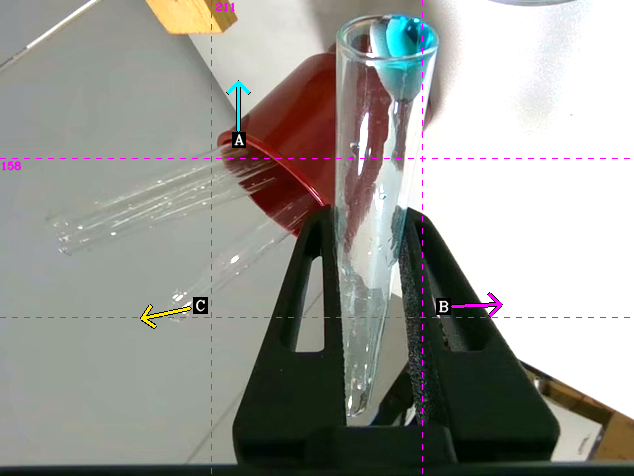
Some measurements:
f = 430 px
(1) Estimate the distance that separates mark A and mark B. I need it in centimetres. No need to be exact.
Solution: 29 centimetres
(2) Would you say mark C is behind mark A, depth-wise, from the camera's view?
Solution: yes
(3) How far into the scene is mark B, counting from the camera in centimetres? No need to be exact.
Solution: 35 centimetres
